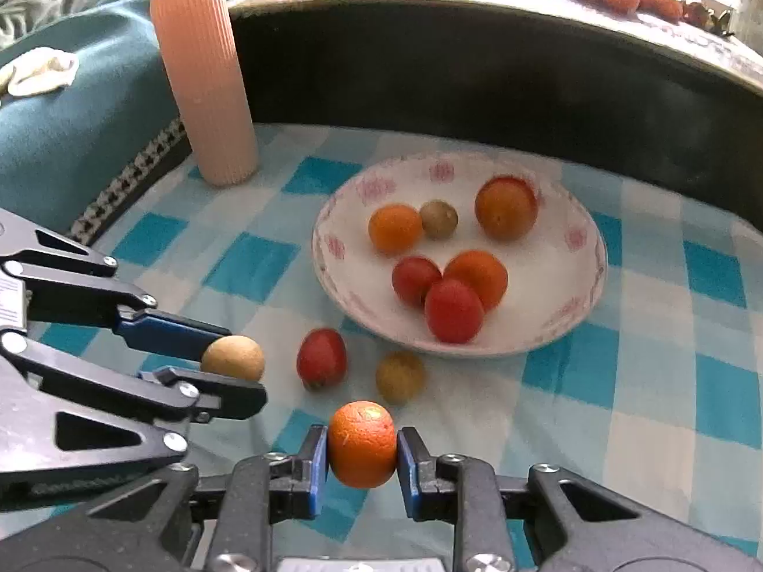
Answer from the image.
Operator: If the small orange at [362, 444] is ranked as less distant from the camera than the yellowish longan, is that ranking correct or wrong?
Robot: correct
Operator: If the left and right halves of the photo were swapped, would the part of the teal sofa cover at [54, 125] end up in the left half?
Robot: no
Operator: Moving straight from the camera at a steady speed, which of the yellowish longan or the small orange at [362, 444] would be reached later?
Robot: the yellowish longan
